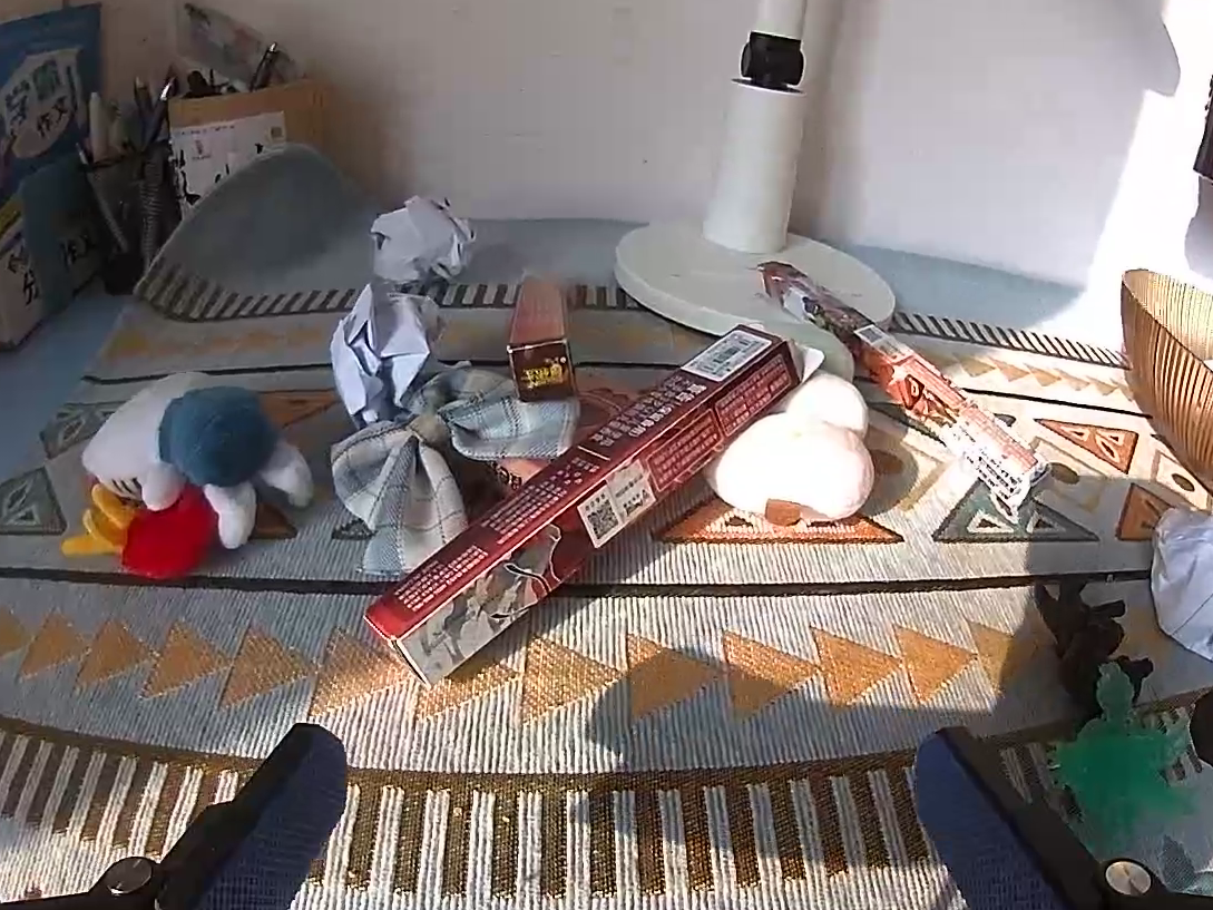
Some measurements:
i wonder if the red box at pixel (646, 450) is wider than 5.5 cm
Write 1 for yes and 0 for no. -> 0
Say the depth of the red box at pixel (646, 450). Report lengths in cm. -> about 18.8 cm
